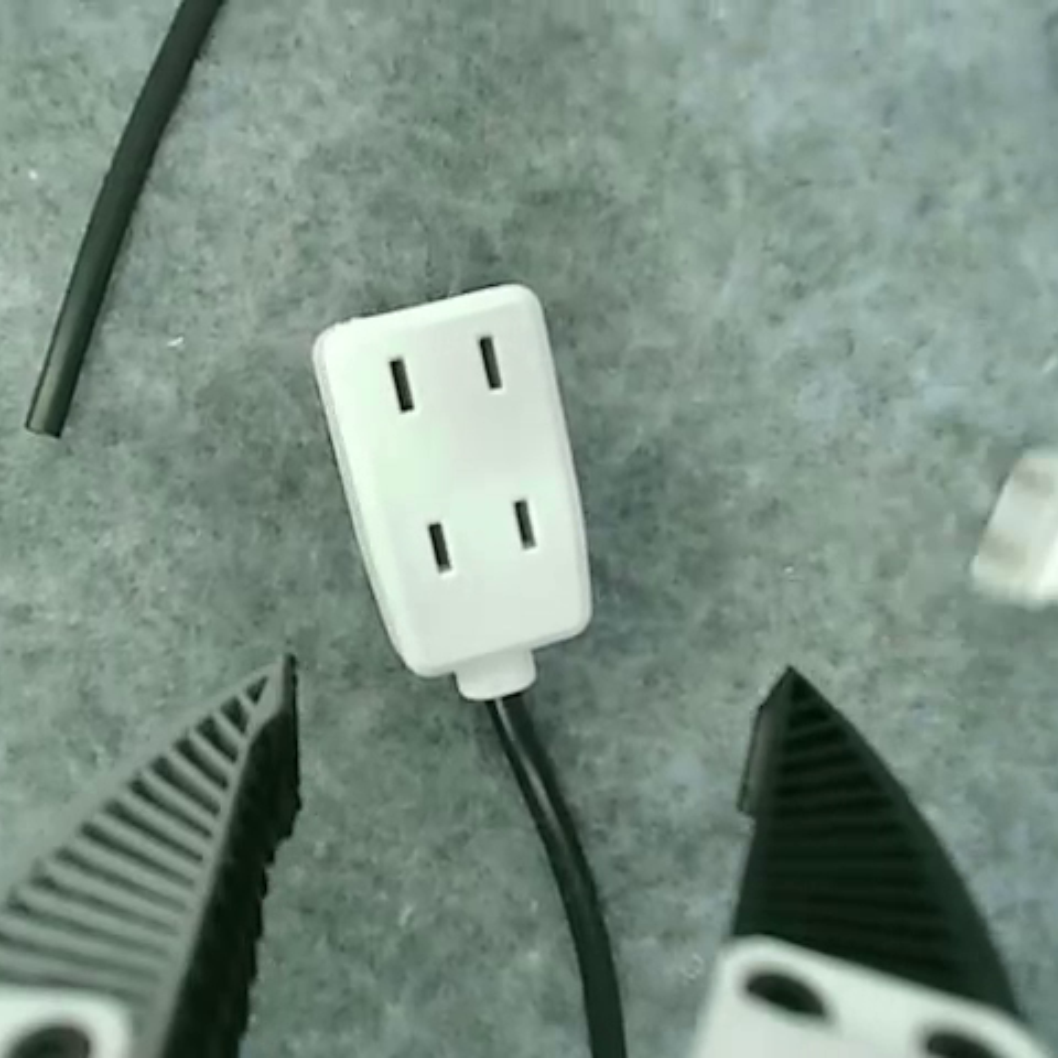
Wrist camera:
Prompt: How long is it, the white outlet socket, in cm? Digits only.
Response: 5.6

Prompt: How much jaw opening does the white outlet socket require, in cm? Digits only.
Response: 3.1

